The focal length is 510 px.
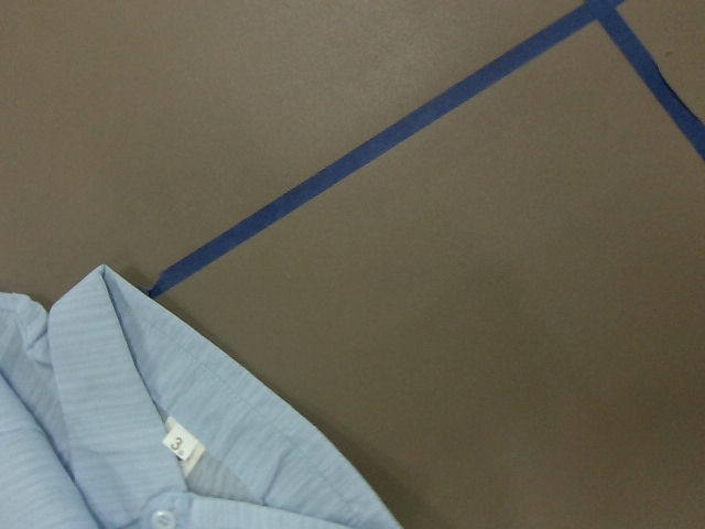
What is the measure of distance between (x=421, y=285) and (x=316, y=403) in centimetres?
7.5

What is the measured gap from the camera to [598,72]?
0.795 ft

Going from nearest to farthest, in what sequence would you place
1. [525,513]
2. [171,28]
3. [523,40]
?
[525,513] → [523,40] → [171,28]

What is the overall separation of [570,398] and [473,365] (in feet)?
0.146

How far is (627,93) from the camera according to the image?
23.9 cm

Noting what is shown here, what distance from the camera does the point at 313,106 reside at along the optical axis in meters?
0.262

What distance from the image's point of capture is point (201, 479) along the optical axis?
9.65 inches

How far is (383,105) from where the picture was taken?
257 mm

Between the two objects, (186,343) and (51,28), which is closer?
(186,343)

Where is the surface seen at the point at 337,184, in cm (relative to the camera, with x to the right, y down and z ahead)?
(-0.8, -3.9, 25.5)

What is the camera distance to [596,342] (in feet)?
0.753

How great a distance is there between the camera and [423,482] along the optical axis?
0.767 feet

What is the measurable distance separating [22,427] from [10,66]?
0.203 metres

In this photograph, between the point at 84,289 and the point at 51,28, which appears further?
the point at 51,28

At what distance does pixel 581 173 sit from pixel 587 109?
0.103 feet

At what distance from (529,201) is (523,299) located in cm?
4.6

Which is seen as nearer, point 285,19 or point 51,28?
point 285,19

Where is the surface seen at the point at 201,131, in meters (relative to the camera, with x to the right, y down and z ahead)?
(-0.080, -0.068, 0.266)

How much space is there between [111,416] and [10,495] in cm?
5.7

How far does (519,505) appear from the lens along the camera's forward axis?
0.227 metres

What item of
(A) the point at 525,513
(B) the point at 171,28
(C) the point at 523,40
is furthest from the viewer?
(B) the point at 171,28

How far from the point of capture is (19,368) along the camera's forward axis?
0.262m

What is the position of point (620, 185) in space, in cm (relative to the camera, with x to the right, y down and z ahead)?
(12.3, -3.6, 23.5)
